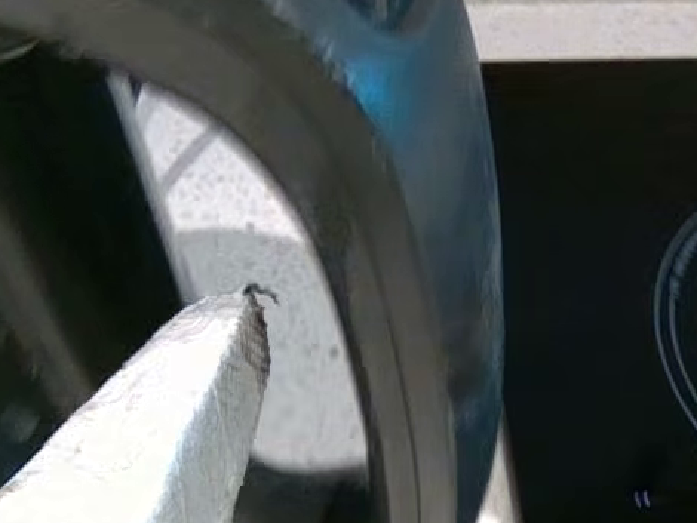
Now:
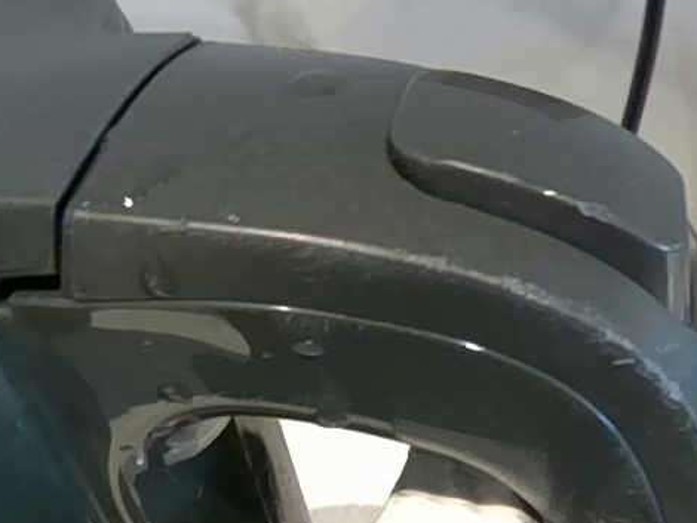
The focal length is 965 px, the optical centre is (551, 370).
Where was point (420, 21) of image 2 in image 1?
out of view
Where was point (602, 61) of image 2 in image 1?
out of view
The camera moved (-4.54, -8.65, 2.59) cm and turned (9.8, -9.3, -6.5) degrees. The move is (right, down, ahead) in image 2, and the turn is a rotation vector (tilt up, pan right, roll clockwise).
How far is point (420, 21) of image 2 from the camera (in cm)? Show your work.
Match in image 1: out of view, so can't triangulate
Estimated depth ≈ 37.4 cm
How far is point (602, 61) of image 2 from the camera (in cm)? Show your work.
Match in image 1: out of view, so can't triangulate
Estimated depth ≈ 38.6 cm
